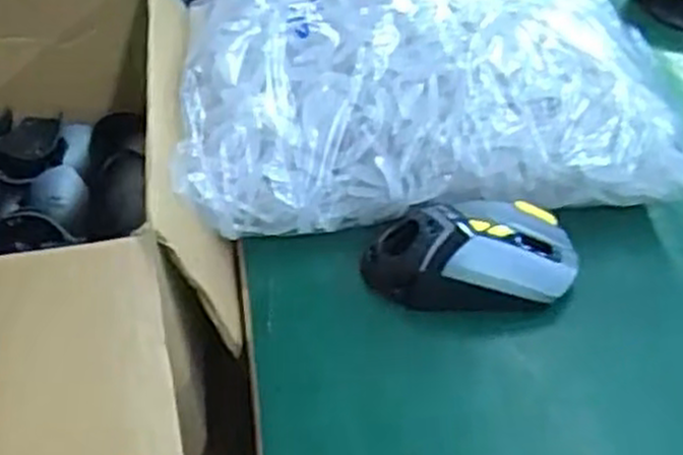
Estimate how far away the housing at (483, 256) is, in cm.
46.8
